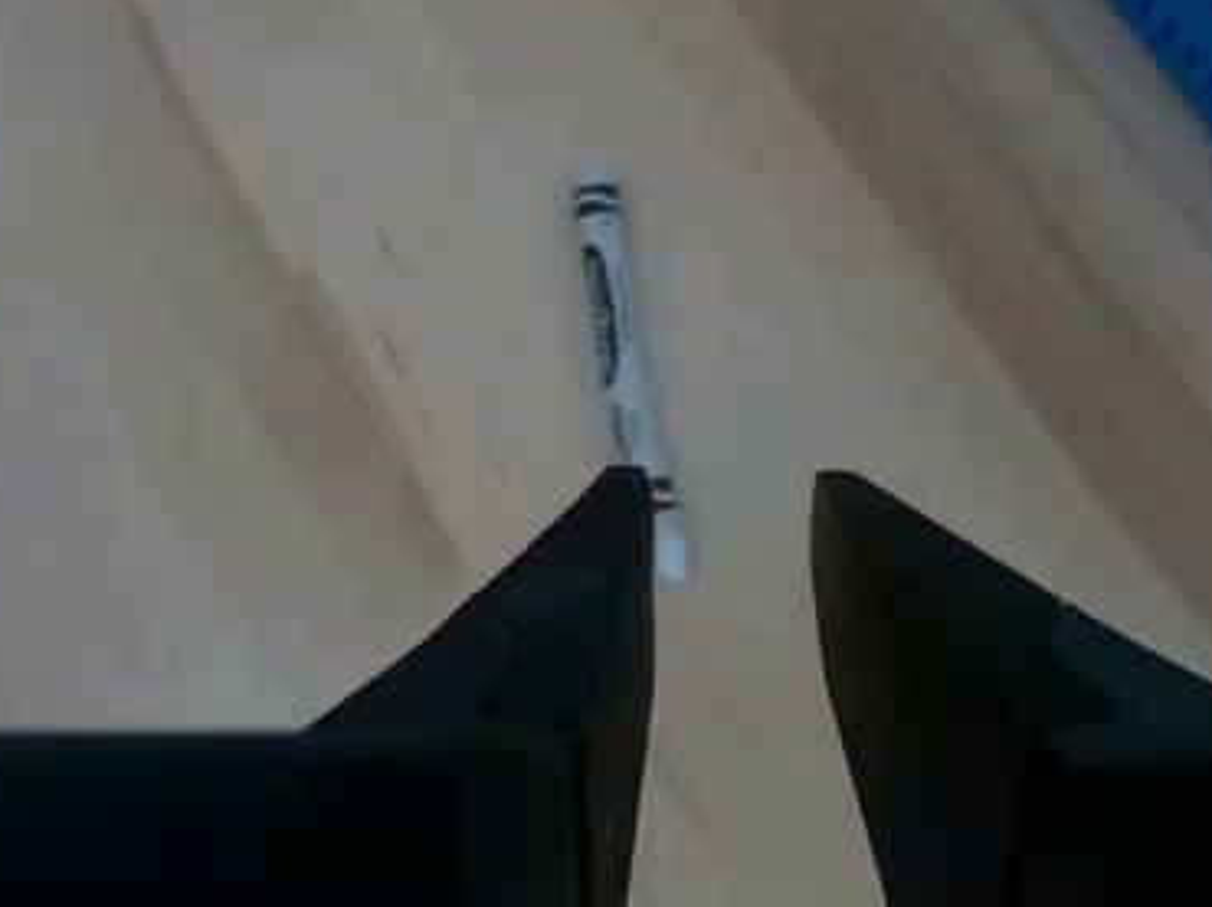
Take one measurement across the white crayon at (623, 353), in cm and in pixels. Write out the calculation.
Actual size ≈ 8.7 cm
Edges: (587, 168), (669, 585)
Size in the image = √((669 - 587)² + (585 - 168)²) = 425 px
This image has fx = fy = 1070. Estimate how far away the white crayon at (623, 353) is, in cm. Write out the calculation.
Distance from the camera = focal length × actual size / size in the image = 1070 × 8.7 / 425 = 21.9 cm
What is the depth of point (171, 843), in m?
0.036
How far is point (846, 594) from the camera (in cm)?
9.1
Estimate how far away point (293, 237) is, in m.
0.230
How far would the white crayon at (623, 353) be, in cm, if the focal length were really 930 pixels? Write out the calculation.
Distance from the camera = focal length × actual size / size in the image = 930 × 8.7 / 425 = 19.0 cm
